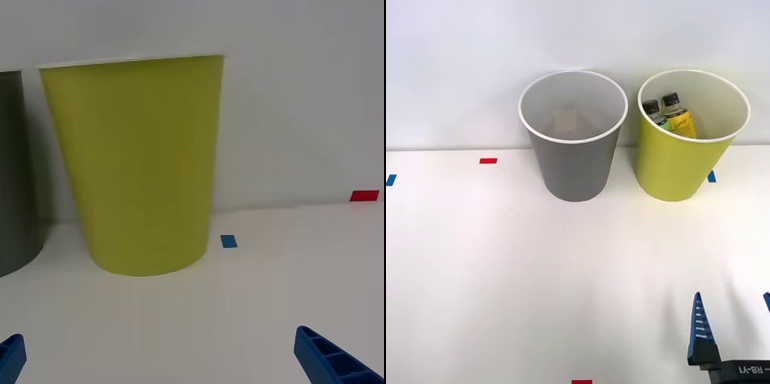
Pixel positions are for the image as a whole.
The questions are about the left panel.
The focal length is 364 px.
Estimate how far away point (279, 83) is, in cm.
50.0
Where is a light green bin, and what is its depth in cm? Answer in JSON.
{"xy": [139, 171], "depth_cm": 36.0}
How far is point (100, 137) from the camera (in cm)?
34.4
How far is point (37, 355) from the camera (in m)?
0.317
